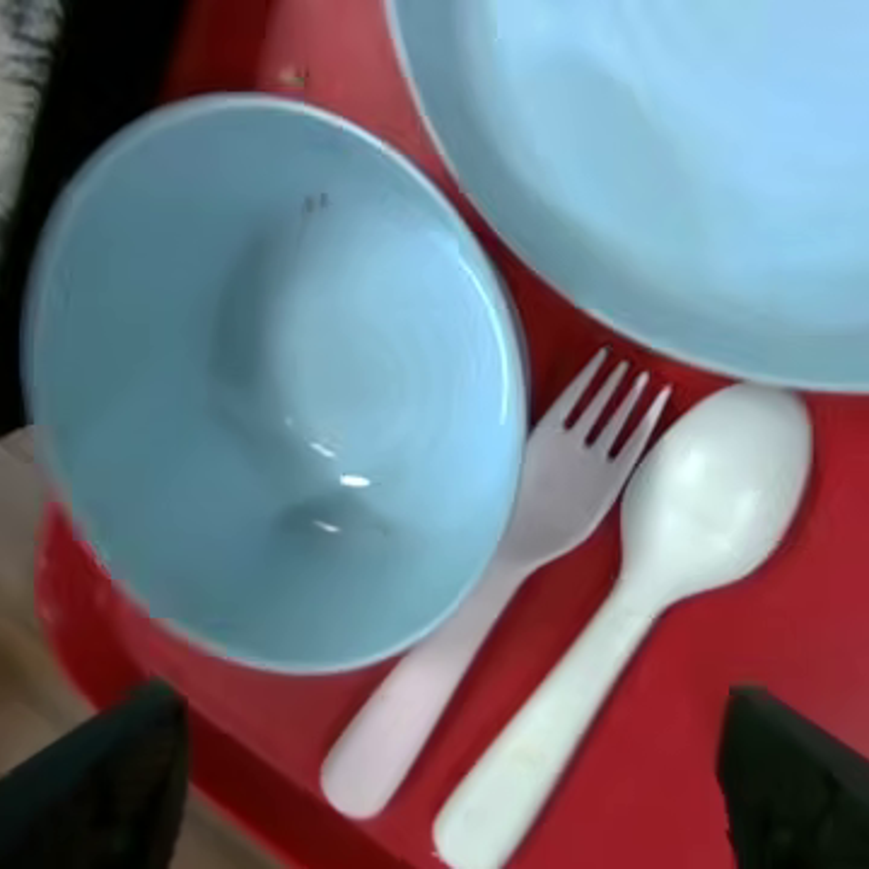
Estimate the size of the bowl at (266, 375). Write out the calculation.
Actual span ≈ 12.0 cm
Opposite edges: (275, 100), (275, 669)
Apparent span = 669 - 100 = 569 px
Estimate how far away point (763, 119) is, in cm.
15.9
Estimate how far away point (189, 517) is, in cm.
20.7
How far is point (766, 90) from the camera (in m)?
0.157
